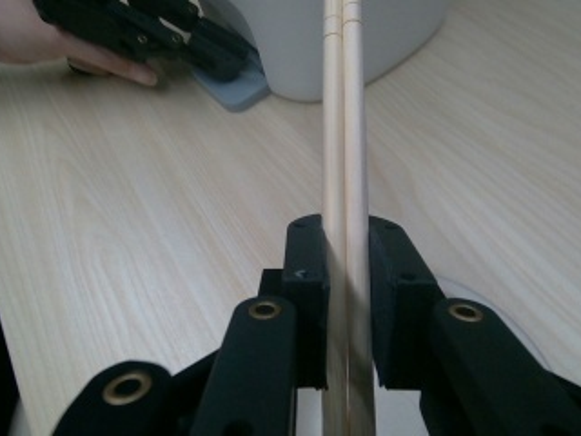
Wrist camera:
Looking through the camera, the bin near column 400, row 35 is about 0.28 m away.
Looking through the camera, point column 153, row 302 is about 0.24 m away.
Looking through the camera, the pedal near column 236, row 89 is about 0.30 m away.
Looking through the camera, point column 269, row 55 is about 0.26 m away.
